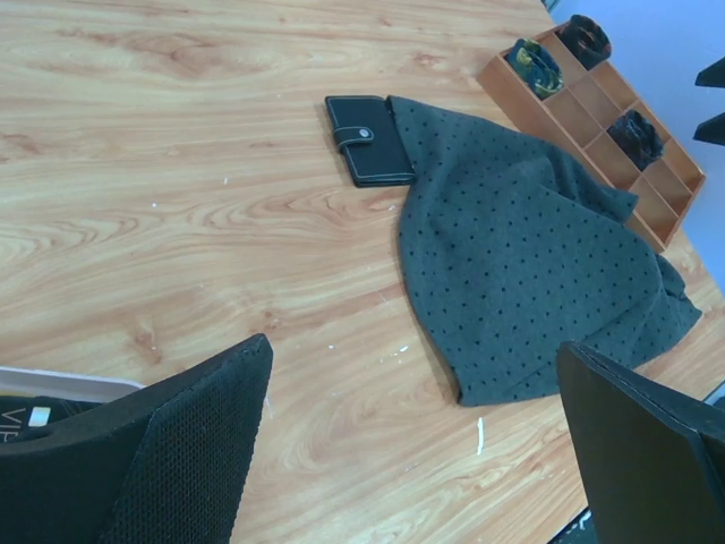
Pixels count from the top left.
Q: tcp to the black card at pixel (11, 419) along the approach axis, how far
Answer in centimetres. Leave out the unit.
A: 3.1
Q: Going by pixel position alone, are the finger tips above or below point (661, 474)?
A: above
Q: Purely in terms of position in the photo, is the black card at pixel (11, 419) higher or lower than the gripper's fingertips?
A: lower
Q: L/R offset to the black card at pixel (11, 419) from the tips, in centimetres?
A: left 23.5
